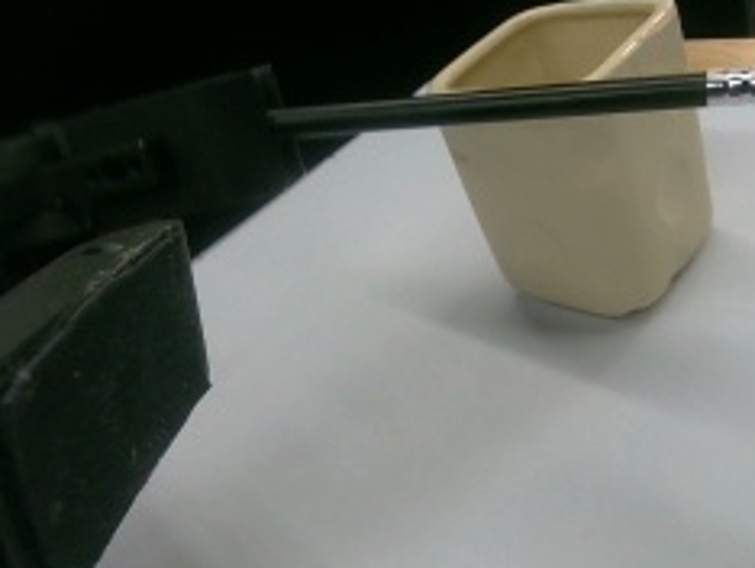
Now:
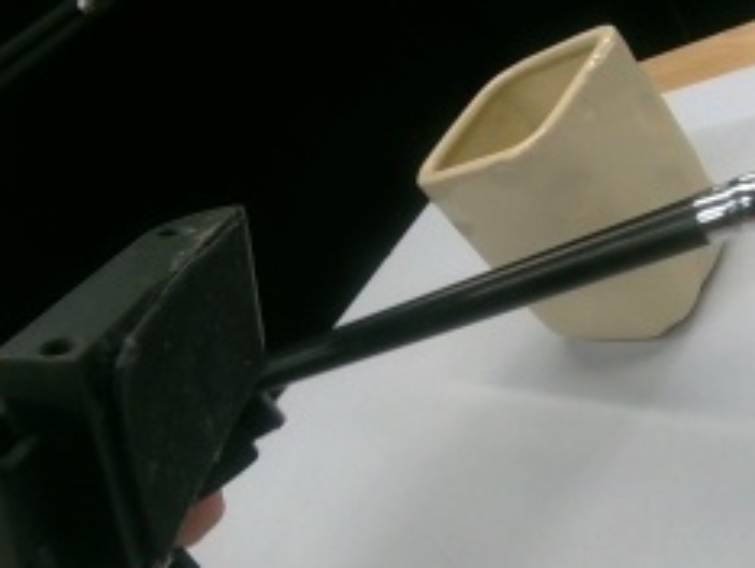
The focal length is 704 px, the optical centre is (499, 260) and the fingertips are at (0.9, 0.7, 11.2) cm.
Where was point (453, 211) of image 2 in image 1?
[455, 138]
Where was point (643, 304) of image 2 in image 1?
[618, 282]
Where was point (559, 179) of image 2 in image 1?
[582, 136]
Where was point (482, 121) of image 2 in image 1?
[503, 51]
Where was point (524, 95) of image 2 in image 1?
[550, 38]
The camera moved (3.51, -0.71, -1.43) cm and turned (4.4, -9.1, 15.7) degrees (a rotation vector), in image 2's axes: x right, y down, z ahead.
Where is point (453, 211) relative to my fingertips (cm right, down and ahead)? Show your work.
Match in image 1: (455, 138)
Lens distortion: small
Without the rotation = (455, 138) rotated by (-4.4, 9.1, -15.7) degrees = (542, 194)
Disparity in x = 542 - 453 = 89 px
Pixels from centre = 542 - 499 = 43 px
Depth = (focal length · move right - pixels from centre · move ahead) / disparity = (704 · 3.51 - 43 · (-1.43)) / 89 = (2471.04 - (-61.49)) / 89 = 2532.53 / 89 = 28.5 cm
Right of the camera = (x - centre x) · depth / focal length = (453 - 499) · 28.5 / 704 = -1.9 cm
Down from the camera = (y - centre y) · depth / focal length = (211 - 260) · 28.5 / 704 = -2.0 cm
Offset = (right, down, depth) - fingertips = (-1.9, -2.0, 28.5) - (0.9, 0.7, 11.2) = (-2.8, -2.7, 17.3) cm
Between the fingers? no
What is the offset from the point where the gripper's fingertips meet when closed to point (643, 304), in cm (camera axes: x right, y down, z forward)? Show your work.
Match in image 1: (618, 282)
Lens distortion: small
Without the rotation = (618, 282) rotated by (-4.4, 9.1, -15.7) degrees = (746, 287)
Disparity in x = 746 - 643 = 103 px
Pixels from centre = 746 - 499 = 247 px
Depth = (focal length · move right - pixels from centre · move ahead) / disparity = (704 · 3.51 - 247 · (-1.43)) / 103 = (2471.04 - (-353.21)) / 103 = 2824.25 / 103 = 27.4 cm
Right of the camera = (x - centre x) · depth / focal length = (643 - 499) · 27.4 / 704 = 5.6 cm
Down from the camera = (y - centre y) · depth / focal length = (304 - 260) · 27.4 / 704 = 1.7 cm
Offset = (right, down, depth) - fingertips = (5.6, 1.7, 27.4) - (0.9, 0.7, 11.2) = (4.7, 1.0, 16.2) cm
Between the fingers? no
